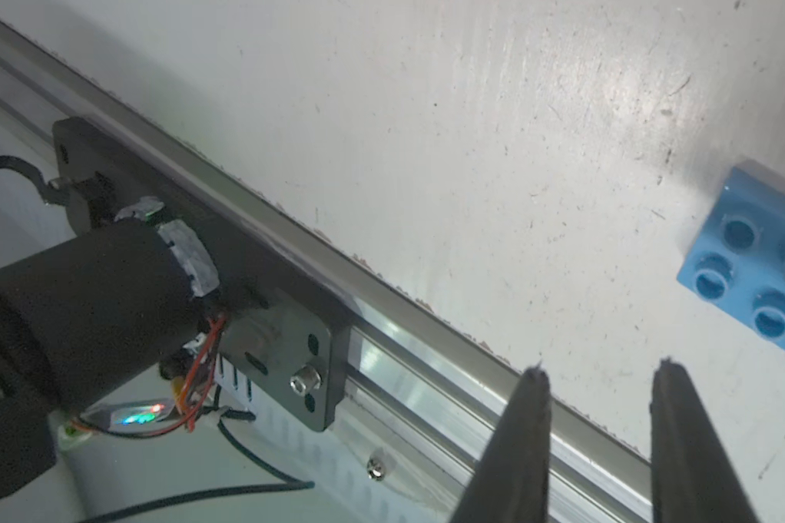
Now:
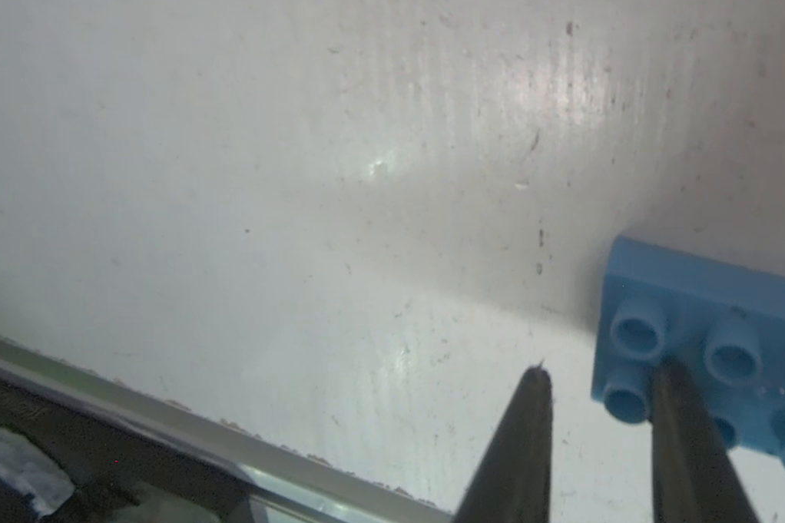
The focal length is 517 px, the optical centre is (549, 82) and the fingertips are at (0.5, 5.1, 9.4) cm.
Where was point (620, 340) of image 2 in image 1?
[722, 237]
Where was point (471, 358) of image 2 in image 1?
[582, 242]
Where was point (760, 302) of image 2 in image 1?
out of view
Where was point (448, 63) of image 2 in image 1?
[638, 10]
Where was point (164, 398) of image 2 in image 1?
[312, 228]
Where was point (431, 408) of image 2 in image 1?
[534, 278]
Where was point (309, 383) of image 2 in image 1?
[440, 238]
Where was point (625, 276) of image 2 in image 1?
[733, 194]
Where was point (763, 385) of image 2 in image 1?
out of view
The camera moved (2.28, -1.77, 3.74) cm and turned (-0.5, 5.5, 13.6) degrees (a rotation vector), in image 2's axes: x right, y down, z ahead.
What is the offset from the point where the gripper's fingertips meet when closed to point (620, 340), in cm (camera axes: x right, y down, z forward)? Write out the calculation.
Same point in image 1: (722, 237)
Lens distortion: small
Corrected for the turn = (722, 237) rotated by (0.5, -5.5, -13.6) degrees = (698, 190)
Shift in y = 190 - 340 = -150 px
Pixels from centre = 190 - 82 = 108 px
Depth = (focal length * move down - pixels from centre * move ahead) / shift = (517 * (-1.77) - 108 * 3.74) / (-150) = (-915.09 - 403.92) / (-150) = -1319.01 / (-150) = 8.8 cm
Right of the camera: about 1.2 cm
Down from the camera: about 4.1 cm
From the fingertips = (right, down, depth) - fingertips = (1.2, 4.1, 8.8) - (0.5, 5.1, 9.4) = (0.7, -1.0, -0.6) cm
Would closing now pinch that exact spot? maybe
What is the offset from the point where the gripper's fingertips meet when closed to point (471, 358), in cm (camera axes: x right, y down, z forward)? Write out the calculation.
Same point in image 1: (582, 242)
Lens distortion: small
Corrected for the turn = (582, 242) rotated by (0.5, -5.5, -13.6) degrees = (569, 230)
Shift in y = 230 - 358 = -128 px
Pixels from centre = 230 - 82 = 148 px
Depth = (focal length * move down - pixels from centre * move ahead) / shift = (517 * (-1.77) - 148 * 3.74) / (-128) = (-915.09 - 553.52) / (-128) = -1468.61 / (-128) = 11.5 cm
Right of the camera: about -1.7 cm
Down from the camera: about 5.7 cm
From the fingertips = (right, down, depth) - fingertips = (-1.7, 5.7, 11.5) - (0.5, 5.1, 9.4) = (-2.2, 0.6, 2.1) cm
Would closing now pinch that exact spot? no
